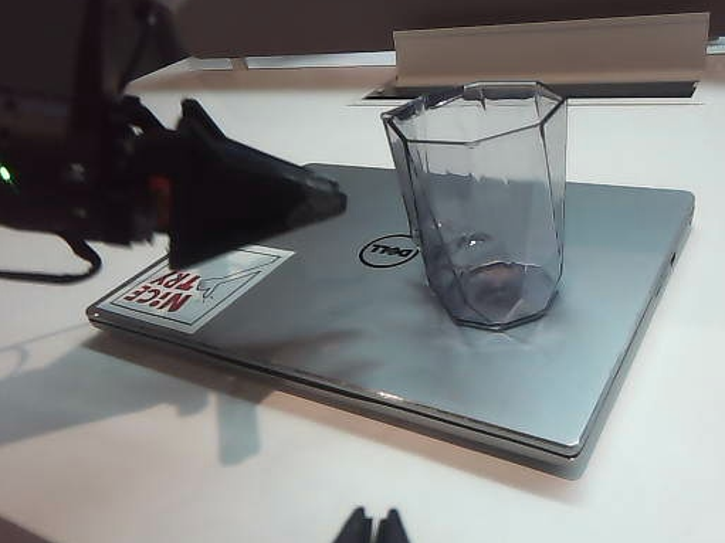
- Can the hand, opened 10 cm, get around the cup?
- yes
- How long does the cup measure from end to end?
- It measures roughly 12.2 cm.
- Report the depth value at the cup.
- Around 26.8 cm.
